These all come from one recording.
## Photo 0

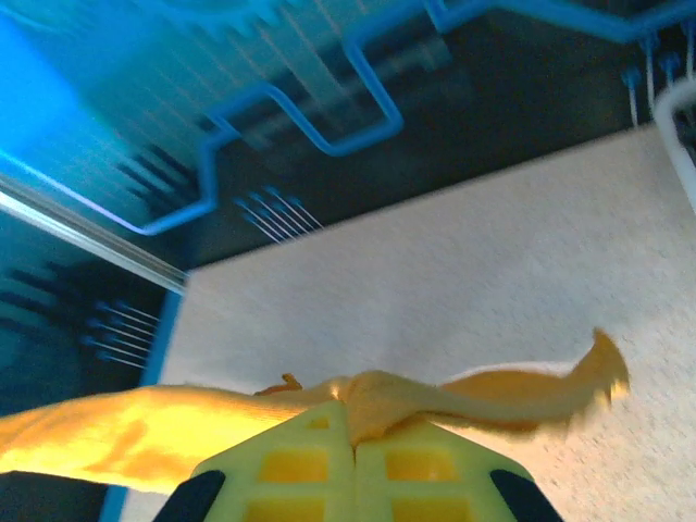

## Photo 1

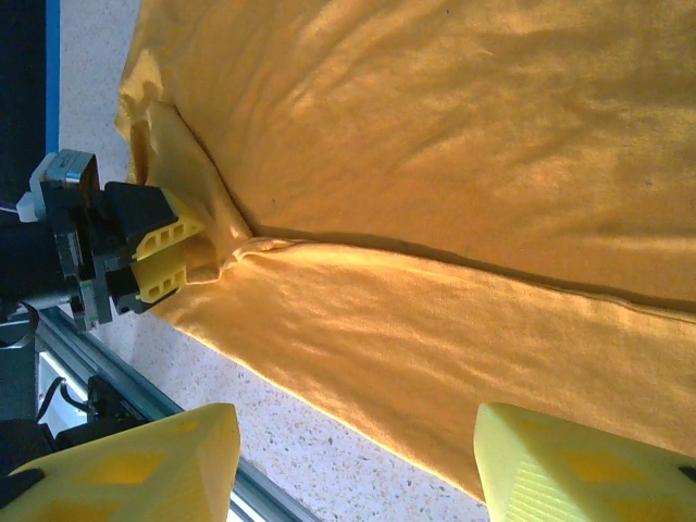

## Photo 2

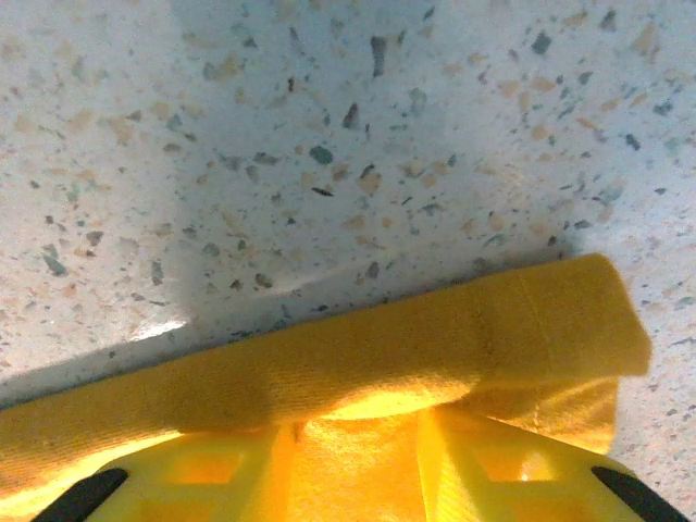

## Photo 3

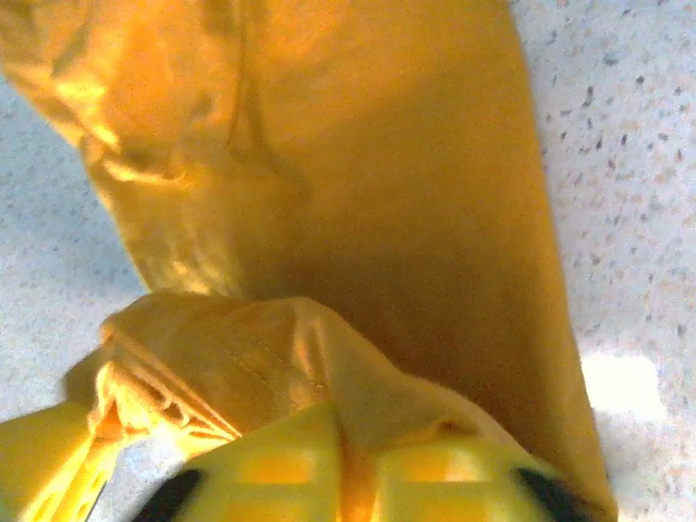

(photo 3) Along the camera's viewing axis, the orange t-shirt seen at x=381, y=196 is sixteen centimetres out.
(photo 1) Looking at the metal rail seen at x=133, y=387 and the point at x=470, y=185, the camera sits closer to the point at x=470, y=185.
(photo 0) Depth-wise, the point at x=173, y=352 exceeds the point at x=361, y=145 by twenty-six centimetres.
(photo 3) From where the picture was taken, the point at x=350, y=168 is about sixteen centimetres away.
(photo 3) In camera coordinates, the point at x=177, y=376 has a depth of twelve centimetres.
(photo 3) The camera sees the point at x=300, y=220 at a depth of seventeen centimetres.
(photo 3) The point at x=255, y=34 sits fifteen centimetres from the camera.
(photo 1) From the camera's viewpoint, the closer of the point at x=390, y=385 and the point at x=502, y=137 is the point at x=502, y=137.
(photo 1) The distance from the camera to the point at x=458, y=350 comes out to twenty-three centimetres.
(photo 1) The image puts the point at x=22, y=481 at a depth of six centimetres.
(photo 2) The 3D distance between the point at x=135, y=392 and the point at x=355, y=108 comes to seven centimetres.
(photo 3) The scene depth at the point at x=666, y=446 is fifteen centimetres.
